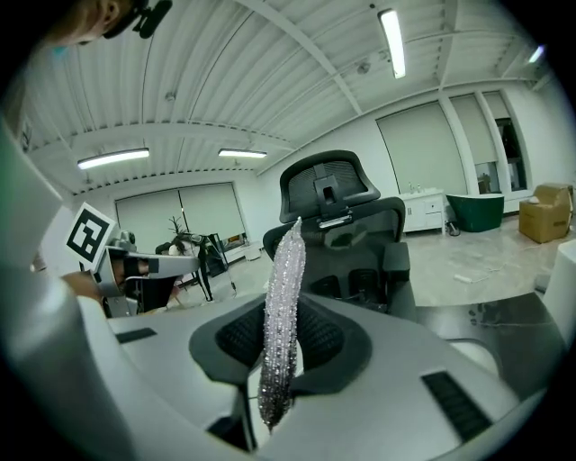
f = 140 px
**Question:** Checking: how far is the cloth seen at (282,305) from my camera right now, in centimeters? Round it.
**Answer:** 8 centimeters

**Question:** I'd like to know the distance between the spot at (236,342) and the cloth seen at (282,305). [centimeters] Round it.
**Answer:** 4 centimeters

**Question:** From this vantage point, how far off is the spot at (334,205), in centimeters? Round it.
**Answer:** 34 centimeters

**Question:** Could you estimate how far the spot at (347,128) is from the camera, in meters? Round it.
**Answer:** 2.61 meters

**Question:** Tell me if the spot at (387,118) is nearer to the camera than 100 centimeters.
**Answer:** No

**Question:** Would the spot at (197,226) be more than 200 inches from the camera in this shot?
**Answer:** No

